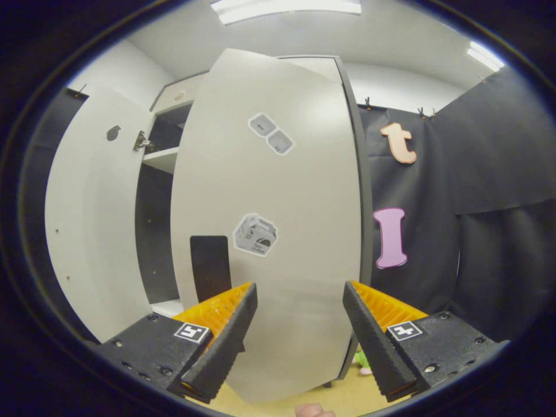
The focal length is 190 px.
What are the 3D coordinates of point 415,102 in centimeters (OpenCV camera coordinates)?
(94.9, -87.8, 82.9)

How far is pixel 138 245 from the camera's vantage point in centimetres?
35.5

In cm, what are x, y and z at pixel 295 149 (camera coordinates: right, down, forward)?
(2.6, -10.5, 27.7)

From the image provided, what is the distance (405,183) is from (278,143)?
0.793m

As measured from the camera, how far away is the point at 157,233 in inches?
17.33

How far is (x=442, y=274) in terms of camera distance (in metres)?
0.627

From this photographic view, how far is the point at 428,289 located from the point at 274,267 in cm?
95.5

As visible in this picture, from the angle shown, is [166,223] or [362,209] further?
[166,223]

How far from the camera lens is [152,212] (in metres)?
0.428

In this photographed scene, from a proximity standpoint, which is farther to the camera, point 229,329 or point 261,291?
point 261,291

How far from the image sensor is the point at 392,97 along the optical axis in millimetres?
878

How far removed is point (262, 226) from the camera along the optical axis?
26.3 centimetres

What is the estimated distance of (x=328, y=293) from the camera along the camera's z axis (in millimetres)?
250

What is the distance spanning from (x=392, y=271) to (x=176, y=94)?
116.9 cm

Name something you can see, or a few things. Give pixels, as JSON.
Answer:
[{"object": "dark handle", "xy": [209, 266]}]

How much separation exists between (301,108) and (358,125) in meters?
0.109

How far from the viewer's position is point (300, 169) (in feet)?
0.895

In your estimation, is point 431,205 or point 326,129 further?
point 431,205
